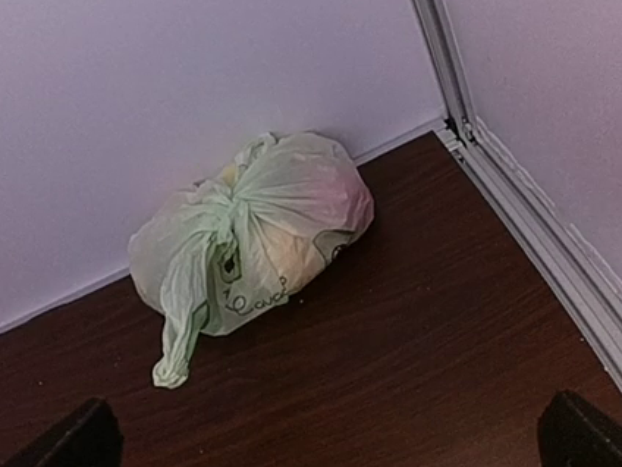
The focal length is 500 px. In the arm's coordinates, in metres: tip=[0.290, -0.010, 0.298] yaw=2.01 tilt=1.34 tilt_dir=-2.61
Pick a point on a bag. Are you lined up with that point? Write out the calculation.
Bag: at (236, 241)
Going straight down, the gripper lands: below the picture
Gap right in the picture ≈ -0.174 m
Gap up in the picture ≈ 0.291 m
Picture right, in the arm's axes = (cos(yaw), sin(yaw)) = (cos(2.01), sin(2.01)) = (-0.425, 0.905)
Picture up, in the arm's axes = (-sin(yaw), cos(yaw)) = (-0.905, -0.425)
Move = gap right * picture right + gap up * picture up = -0.174 * (-0.425, 0.905) + 0.291 * (-0.905, -0.425) = (-0.189, -0.281) m
Target = tip + move = (0.290, -0.010) + (-0.189, -0.281) = (0.101, -0.291) m
Length of the move = sqrt((-0.189)^2 + (-0.281)^2) = 0.339 m
Lined up (within 0.02 m)? 0.339 >= 0.02, so no
